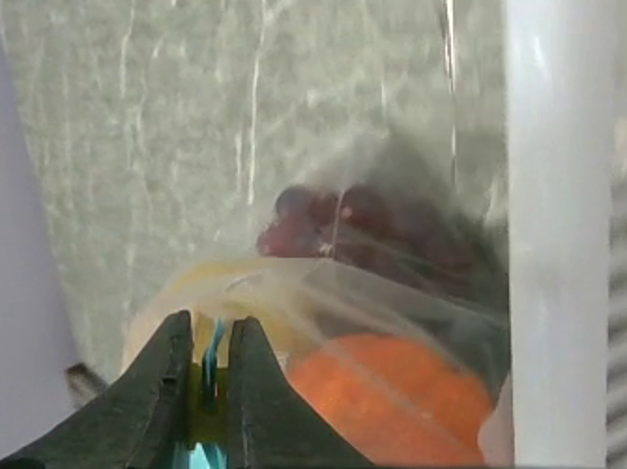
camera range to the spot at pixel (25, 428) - 77.8 cm
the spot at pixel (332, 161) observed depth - 34.9 cm
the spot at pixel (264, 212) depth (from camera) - 40.7 cm
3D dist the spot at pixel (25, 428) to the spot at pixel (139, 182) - 41.1 cm
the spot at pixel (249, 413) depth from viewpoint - 9.2 cm
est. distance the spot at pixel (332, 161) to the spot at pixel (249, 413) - 26.4 cm
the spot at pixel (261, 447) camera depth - 8.0 cm
